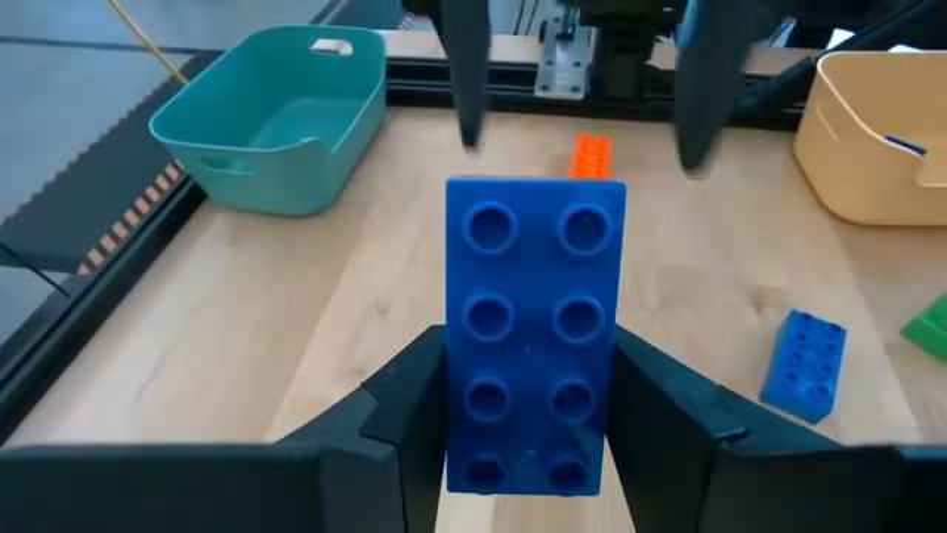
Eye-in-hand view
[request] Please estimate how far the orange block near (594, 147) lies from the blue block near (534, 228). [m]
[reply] Around 0.37 m
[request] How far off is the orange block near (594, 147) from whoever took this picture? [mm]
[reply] Around 422 mm
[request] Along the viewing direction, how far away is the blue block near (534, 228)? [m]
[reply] Around 0.08 m
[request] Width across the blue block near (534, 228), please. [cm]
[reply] Around 3 cm
